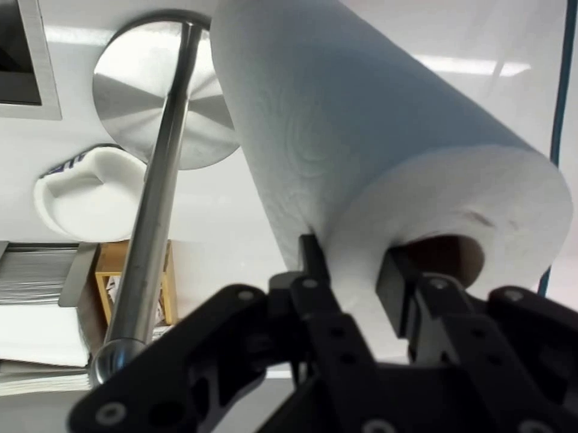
* **distance from camera to the point at (395, 136):** 0.14 m
* **the point at (395, 136) to the point at (89, 400) straight line:** 0.11 m
* **the point at (32, 414) distance to camera:** 0.59 m
* **the point at (89, 400) observed depth:** 0.08 m
* **the point at (97, 391) depth estimate:** 0.08 m
* **depth of the point at (391, 143):** 0.14 m
* **the point at (149, 255) camera distance:** 0.28 m
